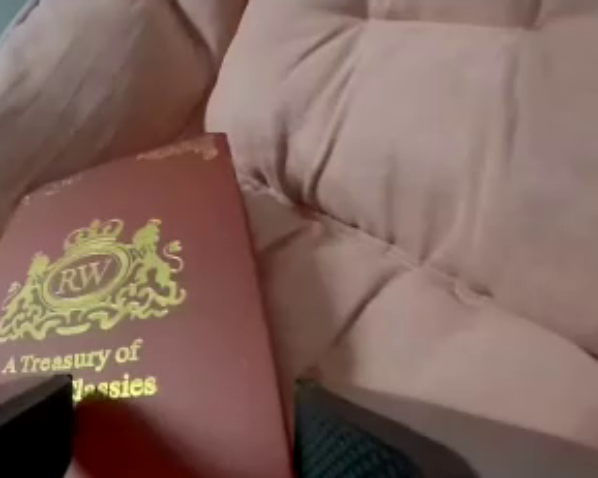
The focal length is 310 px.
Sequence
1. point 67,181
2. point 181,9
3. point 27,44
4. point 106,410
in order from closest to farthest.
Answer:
point 106,410 < point 67,181 < point 27,44 < point 181,9

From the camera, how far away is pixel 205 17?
0.23 m

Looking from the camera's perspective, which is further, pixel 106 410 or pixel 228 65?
pixel 228 65

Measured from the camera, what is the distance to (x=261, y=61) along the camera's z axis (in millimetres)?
222

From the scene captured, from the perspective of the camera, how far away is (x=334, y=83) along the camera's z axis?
20.5cm

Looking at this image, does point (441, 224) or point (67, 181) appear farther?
point (441, 224)

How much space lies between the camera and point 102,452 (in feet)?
0.23

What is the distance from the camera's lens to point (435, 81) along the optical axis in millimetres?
171

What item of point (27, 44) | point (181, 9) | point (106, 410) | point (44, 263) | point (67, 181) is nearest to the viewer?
point (106, 410)

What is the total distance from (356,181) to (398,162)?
0.03 m

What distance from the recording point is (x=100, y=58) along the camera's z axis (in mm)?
188

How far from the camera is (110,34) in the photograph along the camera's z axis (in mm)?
190

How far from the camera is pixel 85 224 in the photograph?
0.11m

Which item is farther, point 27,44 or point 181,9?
point 181,9

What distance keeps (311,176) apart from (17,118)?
0.22 meters

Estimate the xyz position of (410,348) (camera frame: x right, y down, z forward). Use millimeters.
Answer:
(56, 52, 157)

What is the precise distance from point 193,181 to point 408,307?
0.412ft

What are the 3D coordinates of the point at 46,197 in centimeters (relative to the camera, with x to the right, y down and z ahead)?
(-12.7, -2.2, 12.4)

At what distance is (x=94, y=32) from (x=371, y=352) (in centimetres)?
29.4

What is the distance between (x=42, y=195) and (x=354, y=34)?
228 millimetres

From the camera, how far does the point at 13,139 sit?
15.9 cm

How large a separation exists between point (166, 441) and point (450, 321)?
0.14m

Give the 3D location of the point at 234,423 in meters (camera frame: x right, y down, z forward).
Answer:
(-0.015, 0.052, 0.080)
